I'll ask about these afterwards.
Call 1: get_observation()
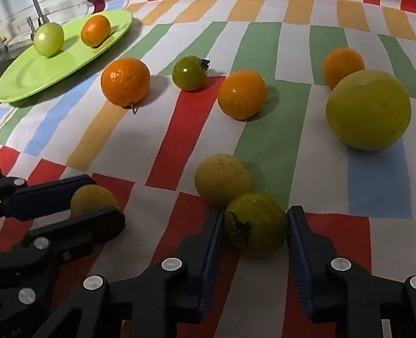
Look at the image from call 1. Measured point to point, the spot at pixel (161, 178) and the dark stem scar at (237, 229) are 0.069 m apart.
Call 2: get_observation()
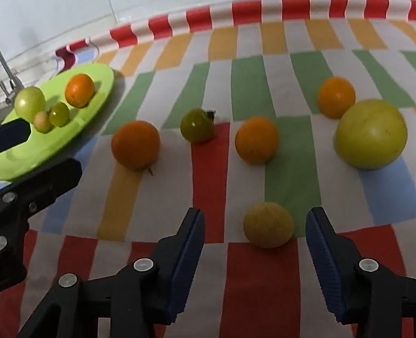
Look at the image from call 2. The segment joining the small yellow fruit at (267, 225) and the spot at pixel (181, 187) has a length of 0.080 m.
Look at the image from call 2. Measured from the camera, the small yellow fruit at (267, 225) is 0.143 m away.
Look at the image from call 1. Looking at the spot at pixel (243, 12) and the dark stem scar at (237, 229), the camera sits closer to the dark stem scar at (237, 229).
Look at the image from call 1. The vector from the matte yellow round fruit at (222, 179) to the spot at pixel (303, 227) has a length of 0.046 m.
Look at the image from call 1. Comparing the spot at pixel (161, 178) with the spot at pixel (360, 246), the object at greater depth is the spot at pixel (161, 178).
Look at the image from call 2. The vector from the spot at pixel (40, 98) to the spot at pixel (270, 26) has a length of 0.348 m.
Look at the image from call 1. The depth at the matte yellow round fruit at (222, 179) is 0.129 m.
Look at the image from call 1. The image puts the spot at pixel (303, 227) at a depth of 0.100 m.
